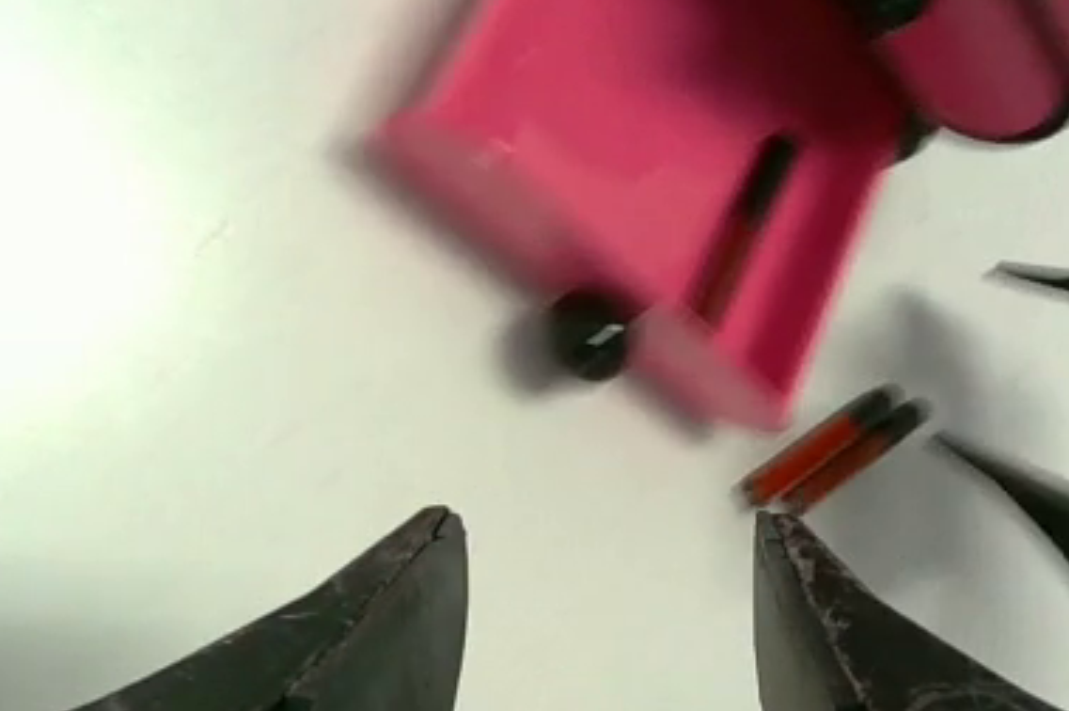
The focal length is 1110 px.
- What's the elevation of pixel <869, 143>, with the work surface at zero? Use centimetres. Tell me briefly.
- It's 3.8 cm up.
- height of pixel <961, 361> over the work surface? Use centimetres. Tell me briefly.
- Its height is 0.0 cm.
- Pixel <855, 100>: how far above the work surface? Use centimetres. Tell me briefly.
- It's 3.2 cm up.
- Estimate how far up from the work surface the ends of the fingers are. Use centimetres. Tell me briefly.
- The tips are 16.8 cm up.
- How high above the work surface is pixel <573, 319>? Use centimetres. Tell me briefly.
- Its height is 2.8 cm.
